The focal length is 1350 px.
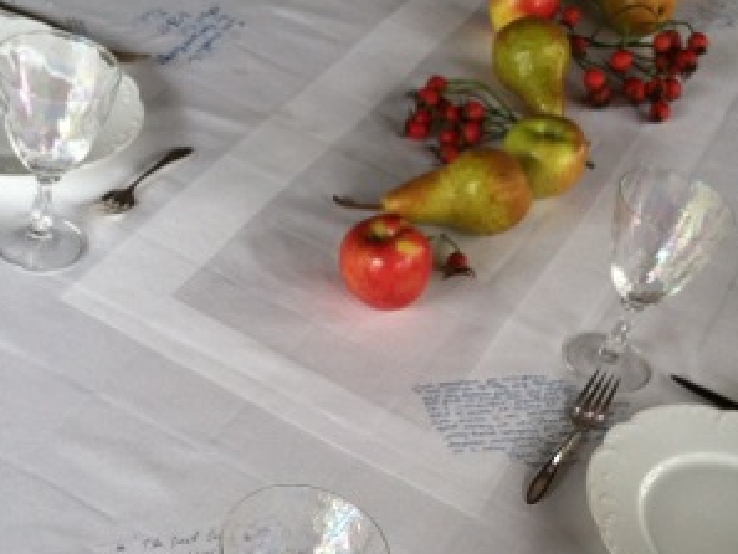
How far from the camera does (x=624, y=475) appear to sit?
31.7 inches

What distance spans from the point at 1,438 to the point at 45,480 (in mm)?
40

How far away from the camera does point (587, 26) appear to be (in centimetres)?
133

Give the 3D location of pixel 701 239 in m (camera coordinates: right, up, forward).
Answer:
(0.22, 0.02, 0.90)

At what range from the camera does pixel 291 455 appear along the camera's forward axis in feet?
2.58

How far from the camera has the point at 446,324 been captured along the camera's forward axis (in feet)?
3.02

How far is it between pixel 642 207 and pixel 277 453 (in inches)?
11.6

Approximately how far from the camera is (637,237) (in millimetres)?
879

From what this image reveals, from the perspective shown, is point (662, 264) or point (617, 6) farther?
point (617, 6)

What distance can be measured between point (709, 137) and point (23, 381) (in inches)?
26.6

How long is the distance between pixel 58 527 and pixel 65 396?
102 millimetres

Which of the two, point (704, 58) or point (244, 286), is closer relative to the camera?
point (244, 286)

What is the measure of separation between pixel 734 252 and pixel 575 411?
277 mm

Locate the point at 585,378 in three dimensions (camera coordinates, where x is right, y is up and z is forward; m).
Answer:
(0.14, -0.07, 0.90)

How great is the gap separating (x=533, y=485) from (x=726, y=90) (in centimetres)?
60

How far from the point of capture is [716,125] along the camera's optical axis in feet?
4.01

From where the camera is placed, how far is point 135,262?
2.92 feet

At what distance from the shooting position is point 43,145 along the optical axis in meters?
0.85

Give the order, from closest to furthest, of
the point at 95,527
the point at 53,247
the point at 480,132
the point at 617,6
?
the point at 95,527 → the point at 53,247 → the point at 480,132 → the point at 617,6

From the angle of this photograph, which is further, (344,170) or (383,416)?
(344,170)

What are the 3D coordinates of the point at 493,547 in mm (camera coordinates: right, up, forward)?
(71, -155, 765)

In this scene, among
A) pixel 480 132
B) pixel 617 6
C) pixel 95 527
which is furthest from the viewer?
pixel 617 6

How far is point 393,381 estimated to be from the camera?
2.82 feet
